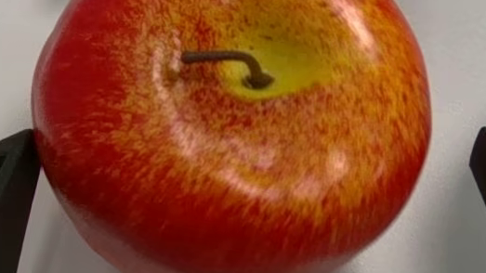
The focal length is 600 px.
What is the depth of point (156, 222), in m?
0.098
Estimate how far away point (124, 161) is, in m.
0.098
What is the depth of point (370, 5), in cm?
11.0
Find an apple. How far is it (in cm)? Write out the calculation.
Pixel: (232, 86)
Endpoints: (39, 150), (422, 61)
Apparent span = √((422 − 39)² + (150 − 61)²) = 393 px
True span ≈ 7.2 cm
Distance = focal length × true span ÷ apparent span = 600 × 7.2 ÷ 393 = 11.0 cm
